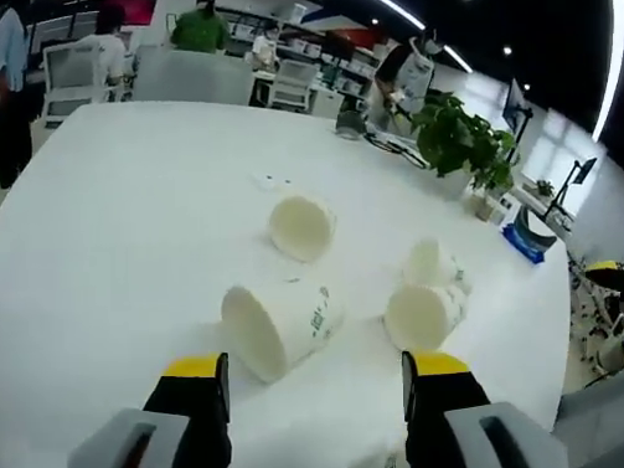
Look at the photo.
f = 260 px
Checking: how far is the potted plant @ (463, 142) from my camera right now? 59.9 centimeters
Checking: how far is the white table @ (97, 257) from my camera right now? 21.1 centimeters
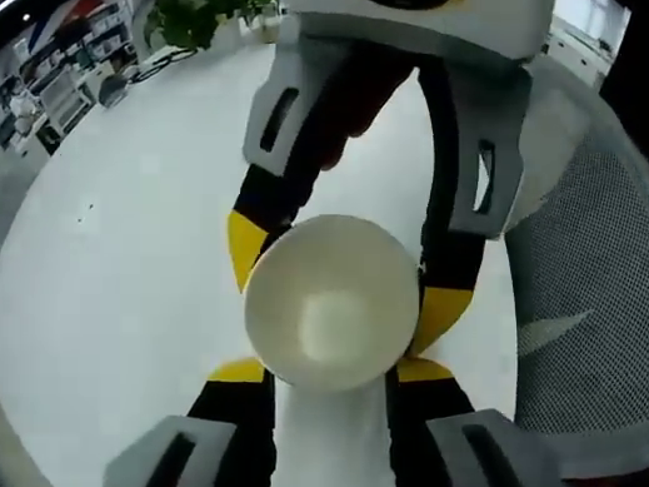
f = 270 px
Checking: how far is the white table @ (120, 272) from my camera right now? 25.6 centimeters
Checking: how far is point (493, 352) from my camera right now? 18.6 centimeters
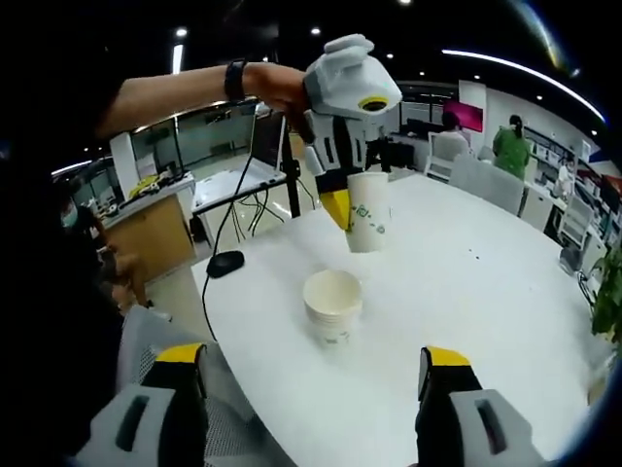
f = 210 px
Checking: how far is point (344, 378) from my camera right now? 24.8 centimeters
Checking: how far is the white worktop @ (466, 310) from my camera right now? 30.4 centimeters
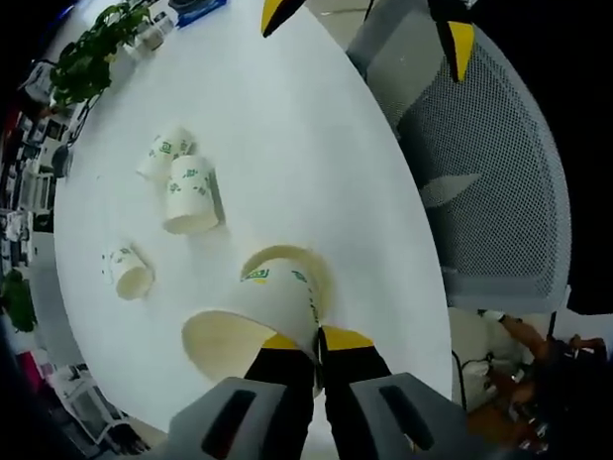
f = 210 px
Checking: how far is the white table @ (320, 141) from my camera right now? 25.1 centimeters
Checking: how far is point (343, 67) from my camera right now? 25.1 centimeters
